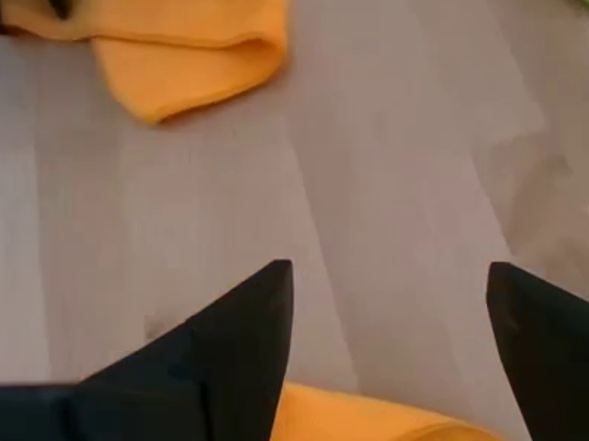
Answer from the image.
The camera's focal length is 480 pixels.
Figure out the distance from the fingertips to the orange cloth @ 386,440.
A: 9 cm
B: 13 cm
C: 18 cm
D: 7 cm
B: 13 cm
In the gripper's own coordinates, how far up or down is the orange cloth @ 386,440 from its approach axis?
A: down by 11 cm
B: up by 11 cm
A: down by 11 cm
